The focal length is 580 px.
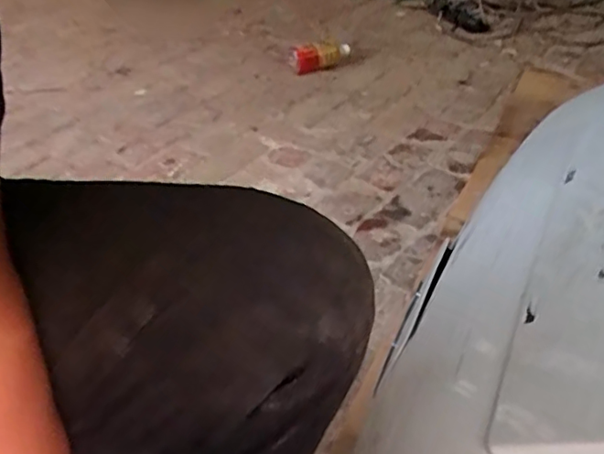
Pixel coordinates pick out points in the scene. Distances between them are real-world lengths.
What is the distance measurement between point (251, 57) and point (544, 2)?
47.64 inches

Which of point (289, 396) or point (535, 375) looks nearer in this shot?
point (289, 396)

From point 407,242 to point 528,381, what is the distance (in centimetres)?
75.2

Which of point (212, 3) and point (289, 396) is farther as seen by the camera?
point (212, 3)

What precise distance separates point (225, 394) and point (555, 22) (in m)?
2.093

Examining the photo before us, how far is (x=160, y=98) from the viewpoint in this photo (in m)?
1.694

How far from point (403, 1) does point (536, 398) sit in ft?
6.792

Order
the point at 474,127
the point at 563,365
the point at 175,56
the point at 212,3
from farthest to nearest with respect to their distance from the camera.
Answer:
the point at 212,3
the point at 175,56
the point at 474,127
the point at 563,365

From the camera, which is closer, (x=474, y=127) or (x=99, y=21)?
(x=474, y=127)

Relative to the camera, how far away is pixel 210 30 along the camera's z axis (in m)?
2.109

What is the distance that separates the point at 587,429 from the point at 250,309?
0.226 m

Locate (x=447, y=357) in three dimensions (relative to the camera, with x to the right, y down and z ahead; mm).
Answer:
(131, 118, 527)

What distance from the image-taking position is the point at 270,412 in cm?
35.7

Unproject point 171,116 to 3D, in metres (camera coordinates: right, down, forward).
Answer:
(-0.354, -0.299, 1.584)

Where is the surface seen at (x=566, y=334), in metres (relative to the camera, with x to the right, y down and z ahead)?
(0.200, 0.081, 0.442)

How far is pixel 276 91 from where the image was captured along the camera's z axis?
170.1cm

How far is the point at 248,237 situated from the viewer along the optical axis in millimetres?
325

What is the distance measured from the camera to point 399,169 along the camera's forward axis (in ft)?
4.485

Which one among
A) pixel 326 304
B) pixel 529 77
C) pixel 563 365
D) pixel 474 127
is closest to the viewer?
pixel 326 304

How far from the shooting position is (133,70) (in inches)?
75.95

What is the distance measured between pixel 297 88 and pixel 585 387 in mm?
1415

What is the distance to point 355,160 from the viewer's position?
141.0cm

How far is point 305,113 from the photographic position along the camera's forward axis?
1588 millimetres
